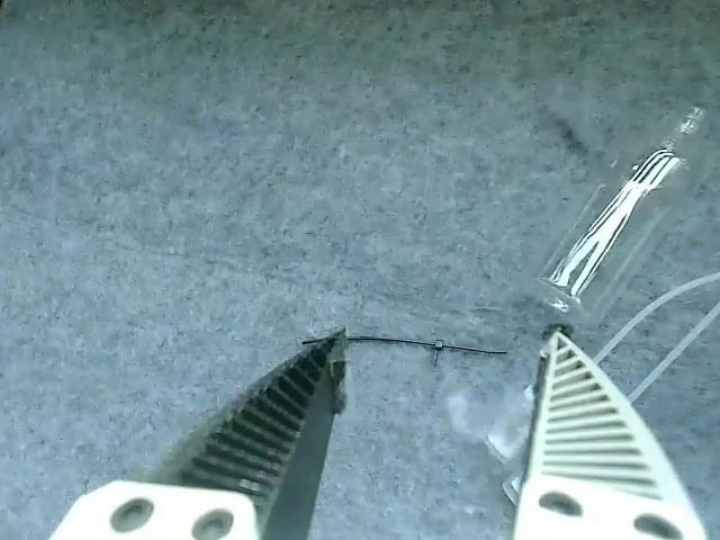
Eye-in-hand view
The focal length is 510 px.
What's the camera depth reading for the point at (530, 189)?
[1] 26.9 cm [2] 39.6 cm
[1] 26.9 cm
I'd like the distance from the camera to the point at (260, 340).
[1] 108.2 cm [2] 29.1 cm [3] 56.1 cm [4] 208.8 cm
[2] 29.1 cm
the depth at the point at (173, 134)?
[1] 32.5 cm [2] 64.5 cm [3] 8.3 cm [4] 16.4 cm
[1] 32.5 cm
